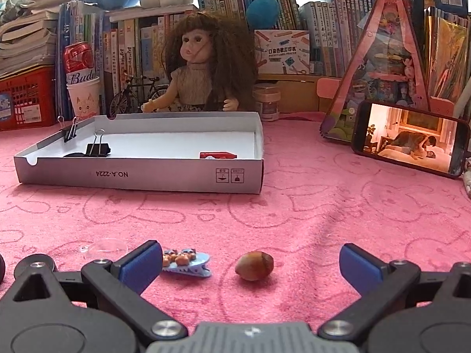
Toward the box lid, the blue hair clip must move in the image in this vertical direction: up.
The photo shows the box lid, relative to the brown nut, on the left.
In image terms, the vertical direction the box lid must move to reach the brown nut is down.
